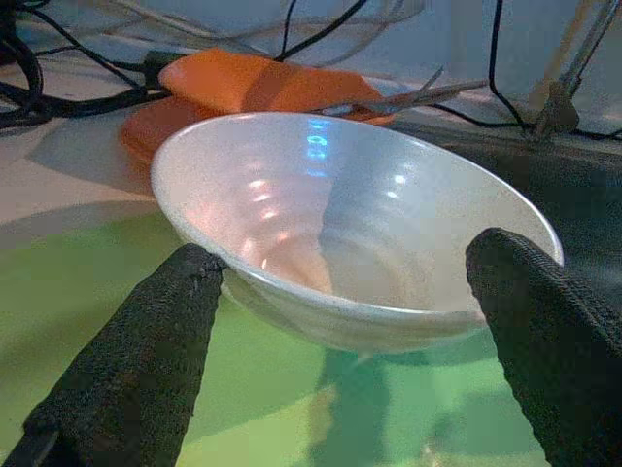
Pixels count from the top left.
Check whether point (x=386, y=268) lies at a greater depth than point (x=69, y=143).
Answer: nope
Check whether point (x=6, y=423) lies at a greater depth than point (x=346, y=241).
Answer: nope
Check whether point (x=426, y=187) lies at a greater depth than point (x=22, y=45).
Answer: nope
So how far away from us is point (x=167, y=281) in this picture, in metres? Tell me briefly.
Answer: Roughly 0.080 m.
